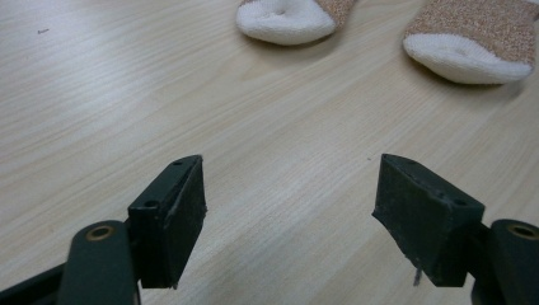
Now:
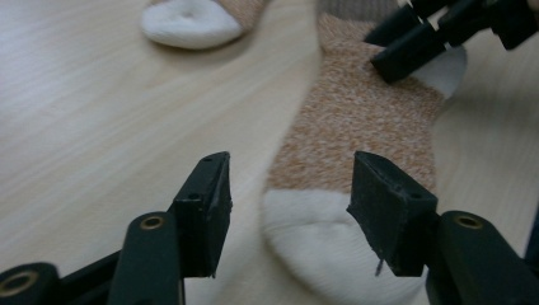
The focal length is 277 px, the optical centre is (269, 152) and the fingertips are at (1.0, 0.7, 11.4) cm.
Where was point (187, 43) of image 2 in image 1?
[282, 39]
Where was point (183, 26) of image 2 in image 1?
[281, 22]
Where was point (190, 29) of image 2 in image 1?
[288, 25]
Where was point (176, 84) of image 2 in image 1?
[268, 78]
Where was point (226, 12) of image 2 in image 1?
[322, 9]
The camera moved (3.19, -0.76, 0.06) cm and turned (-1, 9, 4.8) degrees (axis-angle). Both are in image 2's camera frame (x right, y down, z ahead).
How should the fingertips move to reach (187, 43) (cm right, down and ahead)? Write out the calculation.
Match in image 1: (282, 39)
Lens distortion: small
Corrected for the turn = (282, 39) rotated by (1, -9, -4.8) degrees = (228, 34)
Parallax in x = 228 - 187 = 41 px
Pixels from centre = 228 - 269 = -41 px
Depth = (focal length * move right - pixels from centre * move ahead) / parallax = (277 * 3.19 - (-41) * 0.06) / 41 = (883.63 - (-2.46)) / 41 = 886.09 / 41 = 21.6 cm
Right of the camera = (x - centre x) * depth / focal length = (187 - 269) * 21.6 / 277 = -6.4 cm
Down from the camera = (y - centre y) * depth / focal length = (43 - 152) * 21.6 / 277 = -8.5 cm
Offset = (right, down, depth) - fingertips = (-6.4, -8.5, 21.6) - (1.0, 0.7, 11.4) = (-7.4, -9.2, 10.2) cm
Between the fingers? no
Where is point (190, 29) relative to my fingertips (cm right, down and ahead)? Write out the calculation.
Match in image 1: (288, 25)
Lens distortion: small
Corrected for the turn = (288, 25) rotated by (1, -9, -4.8) degrees = (233, 19)
Parallax in x = 233 - 190 = 43 px
Pixels from centre = 233 - 269 = -36 px
Depth = (focal length * move right - pixels from centre * move ahead) / parallax = (277 * 3.19 - (-36) * 0.06) / 43 = (883.63 - (-2.16)) / 43 = 885.79 / 43 = 20.6 cm
Right of the camera = (x - centre x) * depth / focal length = (190 - 269) * 20.6 / 277 = -5.9 cm
Down from the camera = (y - centre y) * depth / focal length = (29 - 152) * 20.6 / 277 = -9.1 cm
Offset = (right, down, depth) - fingertips = (-5.9, -9.1, 20.6) - (1.0, 0.7, 11.4) = (-6.9, -9.8, 9.2) cm
Between the fingers? no
